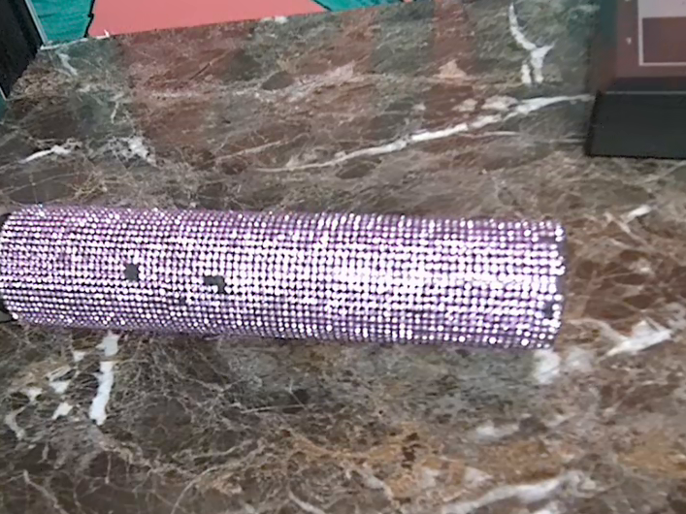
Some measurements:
Tell me the depth offset from point [42, 386] to point [25, 39]. Give it in cm. -> 22.1 cm
Estimate the camera's range to point [571, 461]. Give it in cm. -> 18.6 cm
Estimate the distance between the camera and point [179, 417]. Give it in cm. -> 20.9 cm
Tell me the distance between the camera and point [71, 362]. Give it in cm. -> 23.2 cm
What distance is there between point [25, 39] and point [347, 347]? Give it in cm. -> 35.3 cm
How distant is point [163, 315] from point [571, 461]? Give it in cm. -> 13.1 cm
